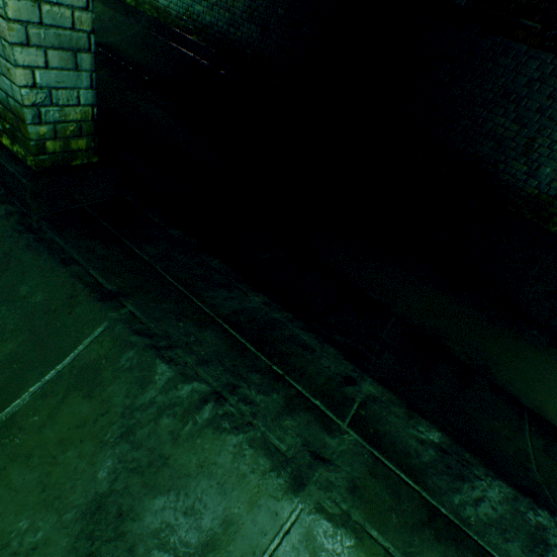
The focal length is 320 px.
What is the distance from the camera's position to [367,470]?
4.86 ft

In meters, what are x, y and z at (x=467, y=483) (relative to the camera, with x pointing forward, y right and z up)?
(1.62, 0.95, -1.05)

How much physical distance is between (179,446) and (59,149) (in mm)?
1885

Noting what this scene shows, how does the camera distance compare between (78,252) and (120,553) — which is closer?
(120,553)

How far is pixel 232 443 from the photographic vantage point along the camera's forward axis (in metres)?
1.38

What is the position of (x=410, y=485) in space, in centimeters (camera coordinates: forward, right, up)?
(150, 62, -99)

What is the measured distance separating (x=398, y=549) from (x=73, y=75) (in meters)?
2.83

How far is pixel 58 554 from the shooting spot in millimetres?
1128

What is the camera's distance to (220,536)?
4.06ft

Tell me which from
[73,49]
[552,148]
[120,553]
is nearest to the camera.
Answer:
[120,553]

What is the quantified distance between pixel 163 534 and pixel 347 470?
829 millimetres

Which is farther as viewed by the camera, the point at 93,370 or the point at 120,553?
the point at 93,370

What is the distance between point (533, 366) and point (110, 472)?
401 cm

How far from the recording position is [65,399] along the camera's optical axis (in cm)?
143

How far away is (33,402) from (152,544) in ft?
2.74

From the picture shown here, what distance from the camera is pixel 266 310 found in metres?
2.02

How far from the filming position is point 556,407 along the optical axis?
3.07 metres

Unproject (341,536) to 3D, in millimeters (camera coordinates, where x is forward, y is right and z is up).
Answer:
(1249, 250, -1045)

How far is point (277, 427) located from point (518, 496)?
1.33 meters

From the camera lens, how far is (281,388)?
1.64 m

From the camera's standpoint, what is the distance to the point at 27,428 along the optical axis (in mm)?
1350

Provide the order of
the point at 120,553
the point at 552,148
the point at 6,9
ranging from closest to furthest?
the point at 120,553
the point at 6,9
the point at 552,148

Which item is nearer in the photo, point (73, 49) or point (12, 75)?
point (12, 75)
